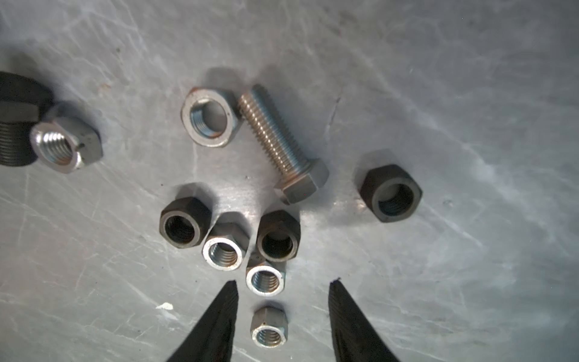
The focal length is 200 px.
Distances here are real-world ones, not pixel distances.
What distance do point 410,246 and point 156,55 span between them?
166 millimetres

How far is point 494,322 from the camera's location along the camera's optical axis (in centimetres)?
13.9

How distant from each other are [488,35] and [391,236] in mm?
97

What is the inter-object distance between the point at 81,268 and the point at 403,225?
0.708 feet

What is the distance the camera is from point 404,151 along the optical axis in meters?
0.103

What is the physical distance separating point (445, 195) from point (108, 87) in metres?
0.182

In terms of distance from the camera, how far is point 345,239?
0.123 metres

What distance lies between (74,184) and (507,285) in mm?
272

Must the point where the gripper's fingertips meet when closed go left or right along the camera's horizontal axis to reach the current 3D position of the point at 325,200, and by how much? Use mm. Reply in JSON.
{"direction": "right", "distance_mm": 23}

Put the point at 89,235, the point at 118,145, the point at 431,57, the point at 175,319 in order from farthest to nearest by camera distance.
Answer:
the point at 175,319
the point at 89,235
the point at 118,145
the point at 431,57

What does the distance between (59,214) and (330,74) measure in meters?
0.179

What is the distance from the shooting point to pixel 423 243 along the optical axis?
4.76 inches

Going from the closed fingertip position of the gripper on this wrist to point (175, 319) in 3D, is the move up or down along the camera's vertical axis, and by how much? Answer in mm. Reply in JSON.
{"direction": "down", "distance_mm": 51}

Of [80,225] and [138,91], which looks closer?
[138,91]

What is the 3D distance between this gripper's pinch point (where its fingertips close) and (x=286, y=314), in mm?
67

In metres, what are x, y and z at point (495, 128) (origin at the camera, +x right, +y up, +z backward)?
(0.102, 0.022, -0.097)

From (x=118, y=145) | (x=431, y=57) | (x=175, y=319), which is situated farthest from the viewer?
(x=175, y=319)

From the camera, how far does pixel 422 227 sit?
4.62 inches

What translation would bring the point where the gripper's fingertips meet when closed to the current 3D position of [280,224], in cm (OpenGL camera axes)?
(-0.3, 2.7, -1.2)

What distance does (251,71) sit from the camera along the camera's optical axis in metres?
0.094

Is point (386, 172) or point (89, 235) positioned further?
point (89, 235)

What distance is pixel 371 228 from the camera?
4.71 inches

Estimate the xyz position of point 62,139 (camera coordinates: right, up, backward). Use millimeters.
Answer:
(-112, 18, -102)

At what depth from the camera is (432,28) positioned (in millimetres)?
85

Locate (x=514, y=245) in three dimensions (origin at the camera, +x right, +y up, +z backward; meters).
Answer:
(0.134, -0.037, -0.118)

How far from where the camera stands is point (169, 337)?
0.536 ft

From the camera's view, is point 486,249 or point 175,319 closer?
point 486,249
